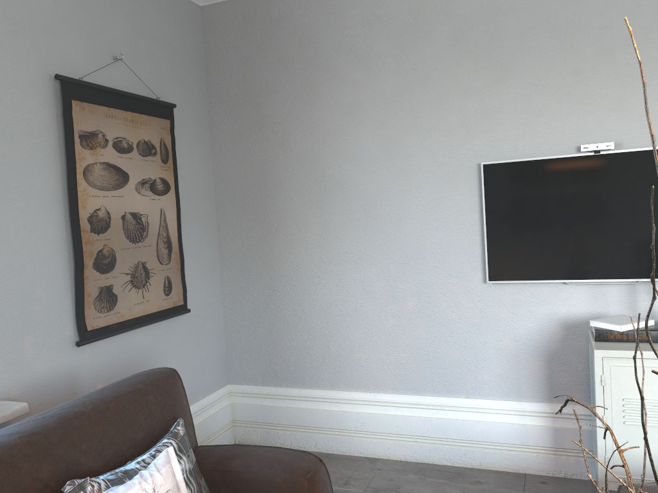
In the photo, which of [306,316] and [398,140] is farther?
[306,316]

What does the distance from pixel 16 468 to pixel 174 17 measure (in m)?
2.50

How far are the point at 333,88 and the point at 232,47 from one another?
701mm

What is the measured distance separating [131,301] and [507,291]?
6.07 ft

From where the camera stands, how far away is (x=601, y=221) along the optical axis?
8.74ft

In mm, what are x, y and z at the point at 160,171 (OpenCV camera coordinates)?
(-867, -367, 2939)

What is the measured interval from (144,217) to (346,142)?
1140mm

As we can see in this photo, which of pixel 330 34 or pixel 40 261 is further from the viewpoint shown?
pixel 330 34

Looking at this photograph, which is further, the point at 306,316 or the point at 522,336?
the point at 306,316

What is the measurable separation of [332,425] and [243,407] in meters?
0.58

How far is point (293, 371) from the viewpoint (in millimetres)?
3355

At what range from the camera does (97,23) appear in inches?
103

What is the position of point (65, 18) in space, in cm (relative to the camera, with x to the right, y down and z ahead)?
(-113, -96, 244)

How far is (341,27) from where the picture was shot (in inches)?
122

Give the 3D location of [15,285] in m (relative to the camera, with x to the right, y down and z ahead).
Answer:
(-1.19, 0.16, 2.17)

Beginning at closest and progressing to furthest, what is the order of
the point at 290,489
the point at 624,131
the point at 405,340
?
1. the point at 290,489
2. the point at 624,131
3. the point at 405,340

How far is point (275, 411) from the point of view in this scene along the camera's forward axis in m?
3.37

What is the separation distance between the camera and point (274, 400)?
11.1 ft

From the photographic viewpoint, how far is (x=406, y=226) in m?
3.04

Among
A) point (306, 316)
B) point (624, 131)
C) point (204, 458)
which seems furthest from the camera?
point (306, 316)

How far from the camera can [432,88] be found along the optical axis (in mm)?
2945

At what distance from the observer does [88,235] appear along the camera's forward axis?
2459 millimetres

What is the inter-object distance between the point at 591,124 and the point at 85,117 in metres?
2.30
